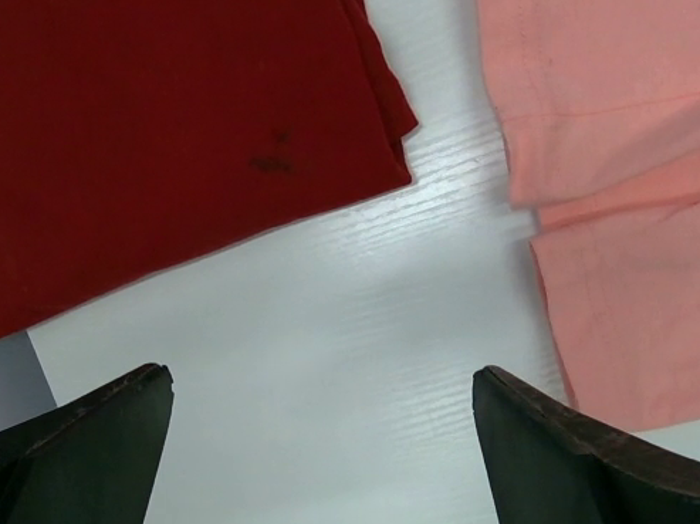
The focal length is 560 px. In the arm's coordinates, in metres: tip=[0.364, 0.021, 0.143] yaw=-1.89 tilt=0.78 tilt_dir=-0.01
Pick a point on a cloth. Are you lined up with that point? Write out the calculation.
Cloth: at (95, 127)
Spot straight below the gripper: (405, 306)
Error right in the picture ~ -0.147 m
Error up in the picture ~ 0.087 m
Picture right, in the arm's axes = (cos(yaw), sin(yaw)) = (cos(-1.89), sin(-1.89)) = (-0.314, -0.949)
Picture up, in the arm's axes = (-sin(yaw), cos(yaw)) = (0.949, -0.314)
Move = error right * picture right + error up * picture up = -0.147 * (-0.314, -0.949) + 0.087 * (0.949, -0.314) = (0.129, 0.112) m
New position = tip + move = (0.364, 0.021) + (0.129, 0.112) = (0.493, 0.133) m
Length of the move = sqrt(0.129**2 + 0.112**2) = 0.171 m
Lined up (within 0.02 m)? 0.171 >= 0.02, so no
